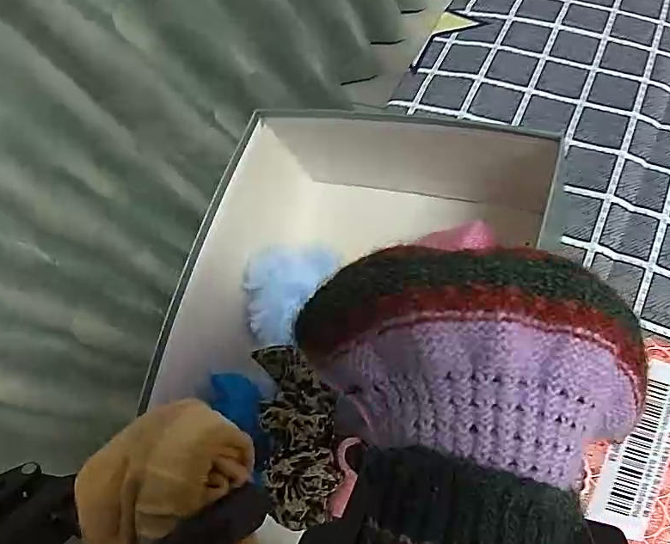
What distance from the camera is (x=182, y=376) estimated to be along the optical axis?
1.094 ft

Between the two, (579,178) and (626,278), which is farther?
(579,178)

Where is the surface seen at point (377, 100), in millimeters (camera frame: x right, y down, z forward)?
(82, -396, 1179)

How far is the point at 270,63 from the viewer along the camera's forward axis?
97.4cm

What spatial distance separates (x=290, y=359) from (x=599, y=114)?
0.286m

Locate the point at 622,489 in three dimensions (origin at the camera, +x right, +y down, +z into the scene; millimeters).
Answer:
(93, 72, 146)

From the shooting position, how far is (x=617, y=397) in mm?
78

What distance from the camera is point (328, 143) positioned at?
36.4 cm

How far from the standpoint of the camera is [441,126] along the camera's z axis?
0.294 m

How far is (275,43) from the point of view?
945 millimetres

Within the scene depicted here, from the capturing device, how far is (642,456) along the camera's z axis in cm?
14.7

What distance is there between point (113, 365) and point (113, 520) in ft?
2.675

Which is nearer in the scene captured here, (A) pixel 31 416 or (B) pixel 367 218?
(B) pixel 367 218

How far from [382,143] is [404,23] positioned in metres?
1.058

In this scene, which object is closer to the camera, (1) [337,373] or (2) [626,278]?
(1) [337,373]

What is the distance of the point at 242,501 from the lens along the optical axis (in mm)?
164

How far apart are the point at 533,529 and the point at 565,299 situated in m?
0.037

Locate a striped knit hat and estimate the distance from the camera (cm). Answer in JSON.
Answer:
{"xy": [468, 446], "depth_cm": 7.5}
